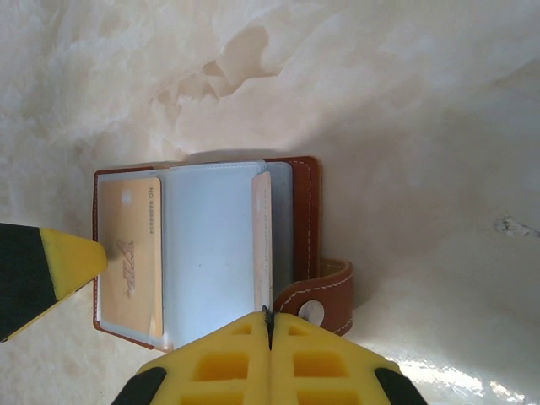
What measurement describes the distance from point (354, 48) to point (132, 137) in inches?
5.54

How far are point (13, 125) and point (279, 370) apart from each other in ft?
1.148

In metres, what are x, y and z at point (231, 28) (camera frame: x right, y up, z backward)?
(-0.018, 0.085, -0.157)

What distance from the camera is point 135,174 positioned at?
17.7cm

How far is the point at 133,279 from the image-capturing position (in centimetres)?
17.7

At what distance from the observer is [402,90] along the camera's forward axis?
0.380ft

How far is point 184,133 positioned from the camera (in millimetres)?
177

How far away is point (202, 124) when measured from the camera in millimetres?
169

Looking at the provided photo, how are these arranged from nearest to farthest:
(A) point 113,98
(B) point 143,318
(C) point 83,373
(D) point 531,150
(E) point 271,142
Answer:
(D) point 531,150 → (E) point 271,142 → (B) point 143,318 → (A) point 113,98 → (C) point 83,373

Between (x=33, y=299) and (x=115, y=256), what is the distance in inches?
1.86

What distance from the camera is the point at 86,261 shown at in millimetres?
175

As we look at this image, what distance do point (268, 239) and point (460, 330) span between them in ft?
0.230

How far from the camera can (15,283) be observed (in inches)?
5.66

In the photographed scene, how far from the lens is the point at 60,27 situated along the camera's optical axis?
246 millimetres

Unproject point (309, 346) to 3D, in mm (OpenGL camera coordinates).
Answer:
(8, -30, -71)

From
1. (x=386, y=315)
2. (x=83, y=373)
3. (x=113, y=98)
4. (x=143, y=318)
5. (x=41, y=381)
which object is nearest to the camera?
(x=386, y=315)

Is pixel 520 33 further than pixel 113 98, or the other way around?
pixel 113 98

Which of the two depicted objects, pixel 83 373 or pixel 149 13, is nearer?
pixel 149 13

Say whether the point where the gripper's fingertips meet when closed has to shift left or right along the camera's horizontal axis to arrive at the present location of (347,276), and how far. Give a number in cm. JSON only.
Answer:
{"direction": "right", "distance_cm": 2.7}

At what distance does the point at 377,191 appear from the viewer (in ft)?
0.400

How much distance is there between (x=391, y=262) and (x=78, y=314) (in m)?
0.233

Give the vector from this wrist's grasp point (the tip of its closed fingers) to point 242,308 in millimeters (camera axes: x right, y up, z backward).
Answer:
(-12, -6, -40)

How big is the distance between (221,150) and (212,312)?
76 mm

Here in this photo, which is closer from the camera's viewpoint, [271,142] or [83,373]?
[271,142]

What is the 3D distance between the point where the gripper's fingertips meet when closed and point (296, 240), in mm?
47

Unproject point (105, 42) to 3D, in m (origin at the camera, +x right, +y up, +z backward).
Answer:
(-0.108, 0.107, -0.215)

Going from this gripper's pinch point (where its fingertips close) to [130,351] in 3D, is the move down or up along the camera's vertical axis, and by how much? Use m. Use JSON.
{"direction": "down", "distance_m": 0.057}
